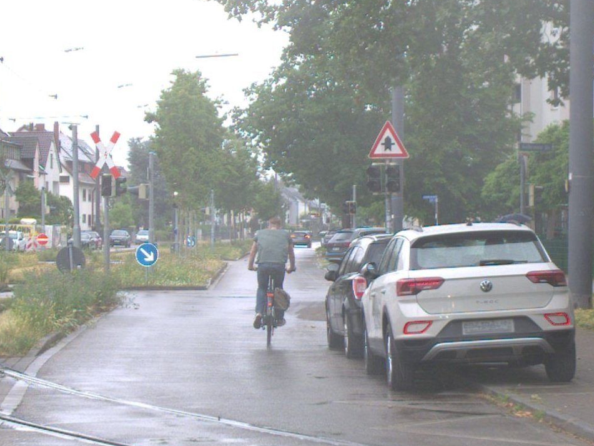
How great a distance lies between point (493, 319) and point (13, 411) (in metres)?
4.85

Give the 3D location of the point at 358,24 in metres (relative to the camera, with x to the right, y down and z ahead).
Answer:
(1.29, -4.11, 44.86)

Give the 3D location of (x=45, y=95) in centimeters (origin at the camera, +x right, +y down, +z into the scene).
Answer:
(-654, -329, 5545)

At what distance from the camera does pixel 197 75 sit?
6900 centimetres

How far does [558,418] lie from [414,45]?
2831 centimetres

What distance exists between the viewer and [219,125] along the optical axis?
68625 mm

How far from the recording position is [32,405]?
17832 millimetres

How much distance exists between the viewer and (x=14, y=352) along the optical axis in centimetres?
2562

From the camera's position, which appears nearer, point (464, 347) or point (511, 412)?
point (511, 412)

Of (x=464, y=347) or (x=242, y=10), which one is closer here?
(x=464, y=347)

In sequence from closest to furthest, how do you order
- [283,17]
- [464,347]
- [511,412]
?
[511,412]
[464,347]
[283,17]

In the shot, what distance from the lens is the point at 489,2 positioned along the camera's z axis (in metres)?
45.0

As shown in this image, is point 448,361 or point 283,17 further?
point 283,17

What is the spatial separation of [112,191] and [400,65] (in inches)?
571

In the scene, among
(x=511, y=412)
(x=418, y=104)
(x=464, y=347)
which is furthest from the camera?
(x=418, y=104)

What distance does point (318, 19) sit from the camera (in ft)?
146

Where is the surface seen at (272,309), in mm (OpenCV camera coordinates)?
(-330, 1124, 28133)

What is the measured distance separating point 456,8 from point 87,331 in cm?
1347

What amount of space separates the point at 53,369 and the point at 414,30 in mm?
21505

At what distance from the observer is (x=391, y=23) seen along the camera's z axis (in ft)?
142

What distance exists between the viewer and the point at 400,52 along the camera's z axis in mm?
43041

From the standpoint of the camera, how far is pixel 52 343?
26135 millimetres

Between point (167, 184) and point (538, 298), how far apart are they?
1604 inches
